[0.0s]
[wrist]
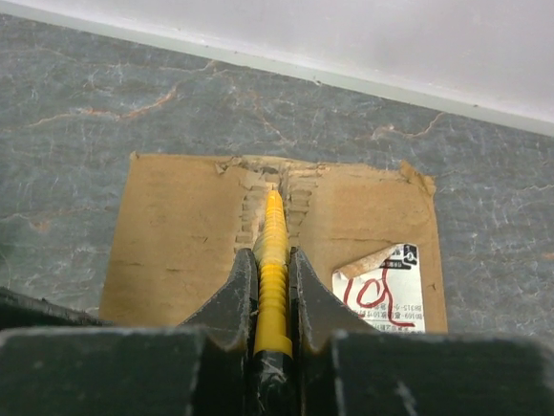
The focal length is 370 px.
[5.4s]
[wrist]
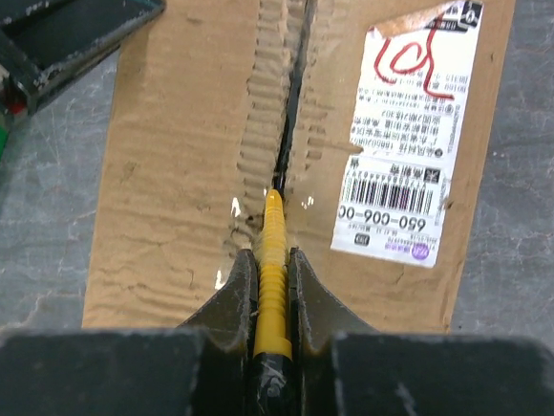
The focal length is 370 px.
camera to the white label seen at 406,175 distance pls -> 17.7 cm.
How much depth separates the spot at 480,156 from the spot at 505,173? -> 17.4 cm.
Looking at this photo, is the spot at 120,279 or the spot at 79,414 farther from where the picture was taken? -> The spot at 120,279.
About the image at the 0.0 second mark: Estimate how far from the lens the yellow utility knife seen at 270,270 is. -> 11.8 cm.
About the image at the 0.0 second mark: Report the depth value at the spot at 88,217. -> 40.6 cm.
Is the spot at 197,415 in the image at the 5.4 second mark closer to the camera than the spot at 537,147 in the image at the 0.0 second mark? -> Yes.
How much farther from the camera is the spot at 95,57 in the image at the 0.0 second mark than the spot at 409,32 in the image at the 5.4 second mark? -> 30.8 cm.
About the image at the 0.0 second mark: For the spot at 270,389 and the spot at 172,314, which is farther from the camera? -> The spot at 172,314.
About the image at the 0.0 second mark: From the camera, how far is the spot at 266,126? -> 45.9 cm.
